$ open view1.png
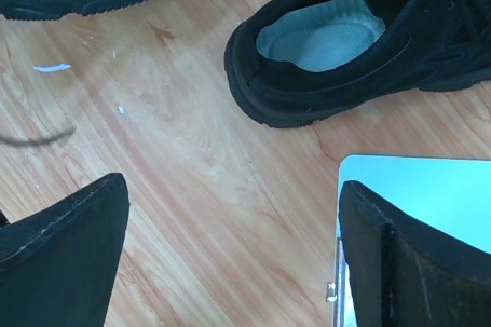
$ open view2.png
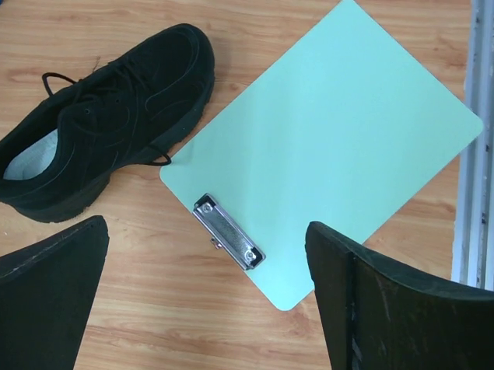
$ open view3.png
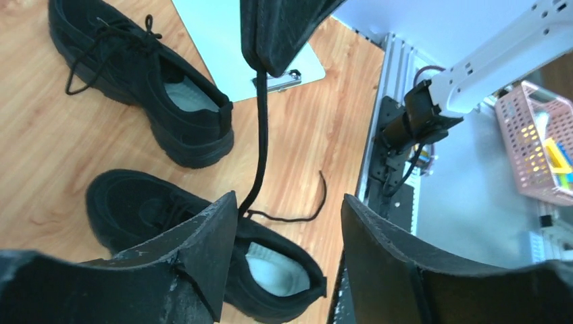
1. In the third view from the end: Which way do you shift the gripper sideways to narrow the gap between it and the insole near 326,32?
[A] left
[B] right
[B] right
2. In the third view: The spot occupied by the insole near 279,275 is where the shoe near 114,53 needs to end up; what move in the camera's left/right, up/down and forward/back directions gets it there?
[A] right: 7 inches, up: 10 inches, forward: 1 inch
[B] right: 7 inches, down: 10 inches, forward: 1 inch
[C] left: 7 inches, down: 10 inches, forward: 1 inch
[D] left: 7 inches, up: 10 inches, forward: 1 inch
[B] right: 7 inches, down: 10 inches, forward: 1 inch
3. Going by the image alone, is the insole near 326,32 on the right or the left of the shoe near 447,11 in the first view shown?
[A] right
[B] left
[B] left
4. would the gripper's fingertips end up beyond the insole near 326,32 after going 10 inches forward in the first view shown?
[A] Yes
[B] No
[A] Yes
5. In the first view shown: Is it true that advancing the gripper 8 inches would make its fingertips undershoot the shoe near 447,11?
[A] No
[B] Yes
[A] No
